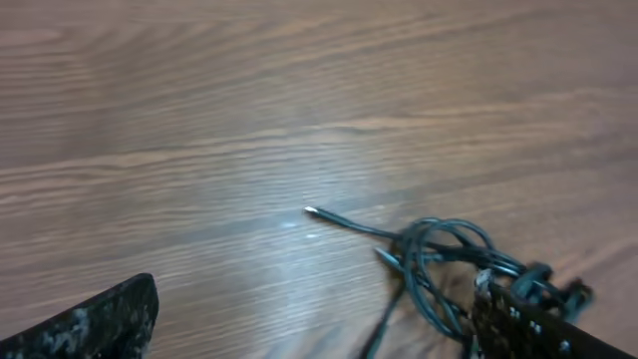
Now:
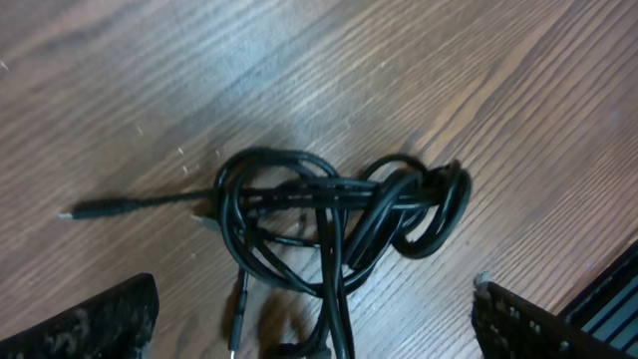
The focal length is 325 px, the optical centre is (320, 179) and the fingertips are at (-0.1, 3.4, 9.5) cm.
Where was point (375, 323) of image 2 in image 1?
out of view
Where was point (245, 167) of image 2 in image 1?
[428, 227]
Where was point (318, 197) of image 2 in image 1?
[480, 257]
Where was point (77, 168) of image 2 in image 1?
[323, 188]
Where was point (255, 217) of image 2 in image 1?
[428, 259]
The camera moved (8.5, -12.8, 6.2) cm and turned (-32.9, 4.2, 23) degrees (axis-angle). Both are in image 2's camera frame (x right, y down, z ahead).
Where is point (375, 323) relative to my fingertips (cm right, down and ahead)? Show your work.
Match in image 1: out of view, so can't triangulate
Estimated depth ≈ 22.7 cm
Right of the camera = (x − centre x) × depth ÷ focal length = (375 − 320) × 22.7 ÷ 325 = 3.8 cm
Down from the camera = (y − centre y) × depth ÷ focal length = (323 − 179) × 22.7 ÷ 325 = 10.1 cm
From the fingertips = (right, down, depth) − fingertips = (3.8, 10.1, 22.7) − (-0.1, 3.4, 9.5) = (3.9, 6.7, 13.2) cm
If I closed now, would that point be between the fingertips? no
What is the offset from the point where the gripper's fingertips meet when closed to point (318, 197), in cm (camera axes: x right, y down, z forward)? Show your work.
Match in image 1: (480, 257)
Lens distortion: small
Corrected for the turn = (480, 257) rotated by (32.9, -4.2, -23) degrees = (443, 0)
Parallax in y = 0 − 197 = -197 px
Pixels from centre = 0 − 179 = -179 px
Depth = (focal length × move down − pixels from centre × move ahead) ÷ parallax = (325 × (-12.8) − (-179) × 6.2) ÷ (-197) = (-4160 − (-1109.8)) ÷ (-197) = -3050.2 ÷ (-197) = 15.5 cm
Right of the camera = (x − centre x) × depth ÷ focal length = (318 − 320) × 15.5 ÷ 325 = -0.1 cm
Down from the camera = (y − centre y) × depth ÷ focal length = (197 − 179) × 15.5 ÷ 325 = 0.9 cm
From the fingertips = (right, down, depth) − fingertips = (-0.1, 0.9, 15.5) − (-0.1, 3.4, 9.5) = (0.0, -2.5, 6.0) cm
If I closed now, would that point be between the fingertips? no
